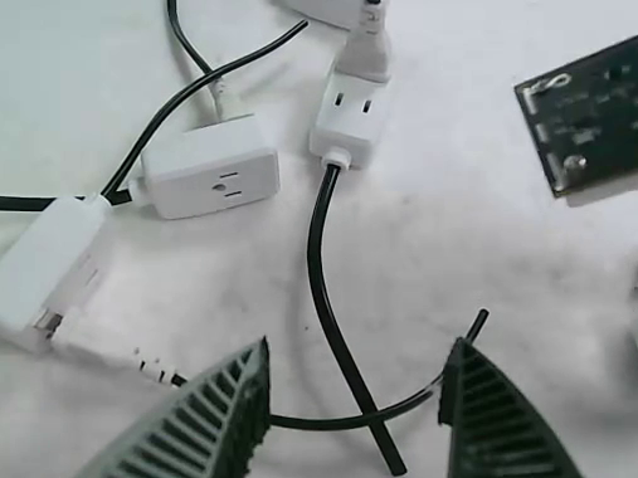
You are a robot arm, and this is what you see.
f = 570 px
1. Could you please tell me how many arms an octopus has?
Eight
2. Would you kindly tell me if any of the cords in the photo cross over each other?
Yes, they do.
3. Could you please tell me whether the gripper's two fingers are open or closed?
Open
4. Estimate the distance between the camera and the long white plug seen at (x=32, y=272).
18.2 centimeters
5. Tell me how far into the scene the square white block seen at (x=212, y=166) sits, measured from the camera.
20.9 centimeters
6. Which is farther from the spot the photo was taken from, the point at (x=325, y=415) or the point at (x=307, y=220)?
the point at (x=307, y=220)
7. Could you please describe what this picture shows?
Two ridged gripper fingers reach over a pale surface with white electrical plugs and sockets on black cords, and part of a dark circuit board is visible at the right.
